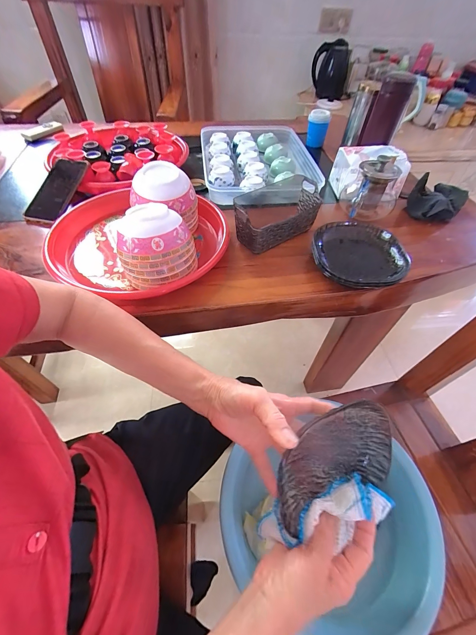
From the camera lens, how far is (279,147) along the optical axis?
0.688 metres

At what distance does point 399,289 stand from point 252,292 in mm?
260

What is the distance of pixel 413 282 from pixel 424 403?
343mm

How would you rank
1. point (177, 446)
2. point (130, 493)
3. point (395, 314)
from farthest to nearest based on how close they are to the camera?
point (395, 314) → point (177, 446) → point (130, 493)

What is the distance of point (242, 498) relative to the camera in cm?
45.9

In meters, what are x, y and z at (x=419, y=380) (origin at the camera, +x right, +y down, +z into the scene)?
(0.399, 0.139, 0.591)

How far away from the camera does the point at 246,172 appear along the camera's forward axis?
0.630 meters

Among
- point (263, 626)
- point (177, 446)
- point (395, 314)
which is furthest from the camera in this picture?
point (395, 314)

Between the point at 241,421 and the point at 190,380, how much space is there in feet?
0.234

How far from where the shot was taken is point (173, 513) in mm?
482

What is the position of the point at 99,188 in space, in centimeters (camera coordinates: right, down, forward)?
(-28.8, -26.7, 55.6)

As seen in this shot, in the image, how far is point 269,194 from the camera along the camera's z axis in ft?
1.848

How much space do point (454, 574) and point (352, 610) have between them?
0.233m

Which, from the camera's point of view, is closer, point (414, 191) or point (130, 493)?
point (130, 493)

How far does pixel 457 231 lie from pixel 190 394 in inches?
23.88

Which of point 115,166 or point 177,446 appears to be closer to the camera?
point 177,446

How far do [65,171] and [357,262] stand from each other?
0.604 m

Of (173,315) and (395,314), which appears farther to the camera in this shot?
(395,314)

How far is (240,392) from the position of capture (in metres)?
0.273

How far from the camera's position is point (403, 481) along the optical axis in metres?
0.434

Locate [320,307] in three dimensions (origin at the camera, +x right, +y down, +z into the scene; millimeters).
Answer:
(135, -16, 438)

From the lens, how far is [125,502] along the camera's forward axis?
310 mm

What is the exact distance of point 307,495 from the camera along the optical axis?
0.290m
